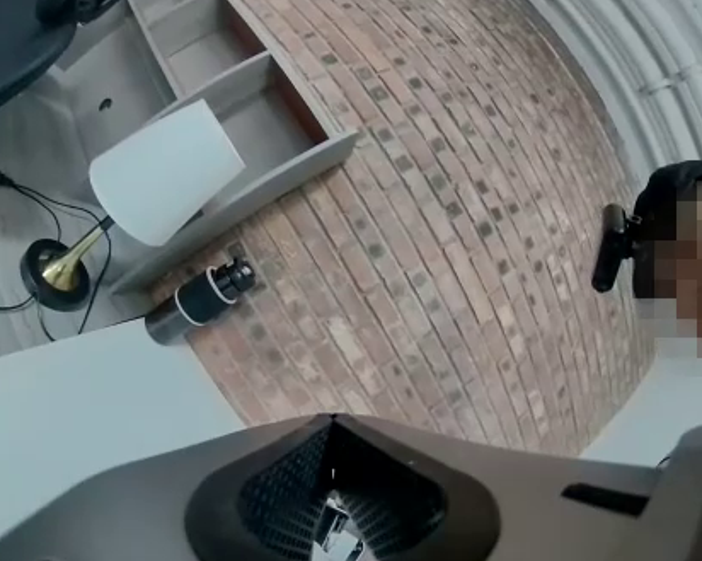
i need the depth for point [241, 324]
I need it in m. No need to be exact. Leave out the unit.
0.58
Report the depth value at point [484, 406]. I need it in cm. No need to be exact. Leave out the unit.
67
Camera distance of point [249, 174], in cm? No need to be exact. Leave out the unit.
54
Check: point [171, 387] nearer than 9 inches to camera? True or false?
false
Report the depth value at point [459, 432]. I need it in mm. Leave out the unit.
659
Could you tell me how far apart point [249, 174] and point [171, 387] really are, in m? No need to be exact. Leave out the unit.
0.49
